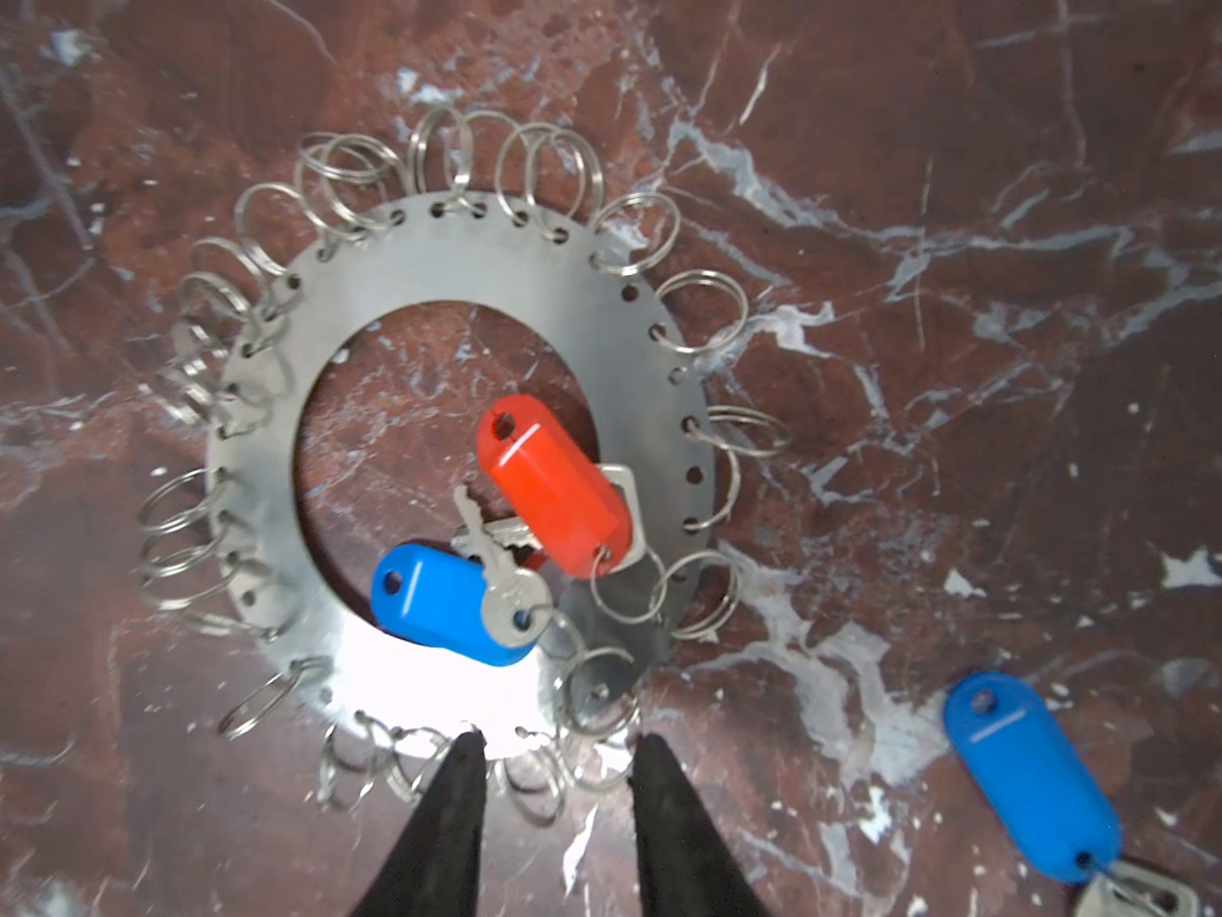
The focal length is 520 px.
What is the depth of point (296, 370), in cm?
14.6
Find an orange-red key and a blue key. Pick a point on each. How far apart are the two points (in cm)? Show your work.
Orange-red key: at (558, 491), depth ~ 12.6 cm
Blue key: at (1022, 759), depth ~ 12.2 cm
Offset across the image ~ 12.5 cm
Depth offset = 12.6 - 12.2 = 0.4 cm
Distance = sqrt(offset across the image**2 + depth offset**2) = sqrt(12.5**2 + 0.4**2) = 12.5 cm
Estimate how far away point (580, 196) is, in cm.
13.7
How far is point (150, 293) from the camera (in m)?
0.154
